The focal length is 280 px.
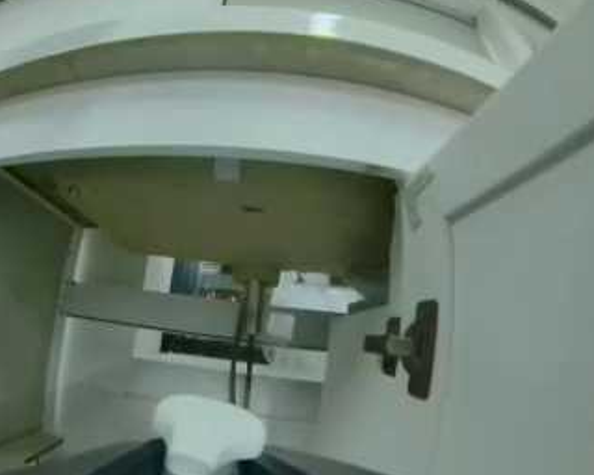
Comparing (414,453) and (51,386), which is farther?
(51,386)

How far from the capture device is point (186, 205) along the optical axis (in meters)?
0.298

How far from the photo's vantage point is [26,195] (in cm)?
38.2

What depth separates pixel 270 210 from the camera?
12.02 inches

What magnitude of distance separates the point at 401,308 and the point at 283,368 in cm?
46.1

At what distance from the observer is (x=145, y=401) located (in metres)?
0.509

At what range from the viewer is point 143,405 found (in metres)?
0.506

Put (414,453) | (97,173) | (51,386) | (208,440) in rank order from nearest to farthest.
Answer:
(208,440)
(414,453)
(97,173)
(51,386)

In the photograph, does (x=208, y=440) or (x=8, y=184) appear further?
(x=8, y=184)

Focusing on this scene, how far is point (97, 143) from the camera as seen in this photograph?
0.199 m

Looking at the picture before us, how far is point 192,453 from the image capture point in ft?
0.236

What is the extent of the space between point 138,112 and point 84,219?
49.7cm

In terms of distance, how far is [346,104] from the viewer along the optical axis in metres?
0.252

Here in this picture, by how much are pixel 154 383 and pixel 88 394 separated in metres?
0.188

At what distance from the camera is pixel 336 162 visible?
23.3 cm

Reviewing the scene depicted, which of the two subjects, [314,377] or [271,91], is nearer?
[271,91]

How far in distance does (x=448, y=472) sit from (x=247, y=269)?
0.350 metres

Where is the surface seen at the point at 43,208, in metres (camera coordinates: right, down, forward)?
(-0.506, -0.091, 0.434)

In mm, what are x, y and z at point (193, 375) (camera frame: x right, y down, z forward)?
(-224, 313, 552)

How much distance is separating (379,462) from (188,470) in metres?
0.181

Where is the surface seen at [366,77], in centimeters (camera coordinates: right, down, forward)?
(6.8, -14.6, 25.9)

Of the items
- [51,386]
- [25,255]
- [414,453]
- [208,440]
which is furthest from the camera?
[51,386]

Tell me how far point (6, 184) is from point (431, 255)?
60.6 cm
